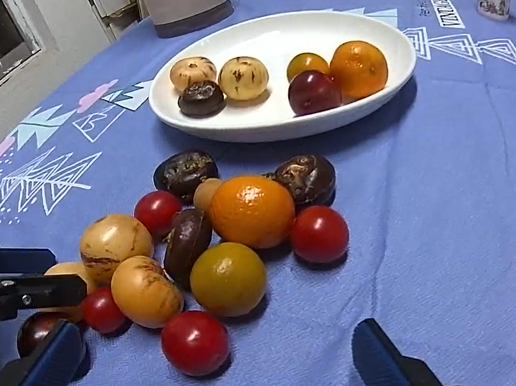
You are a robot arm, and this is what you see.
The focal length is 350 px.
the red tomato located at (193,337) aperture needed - 3.2 cm
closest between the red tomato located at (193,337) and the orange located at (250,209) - the red tomato
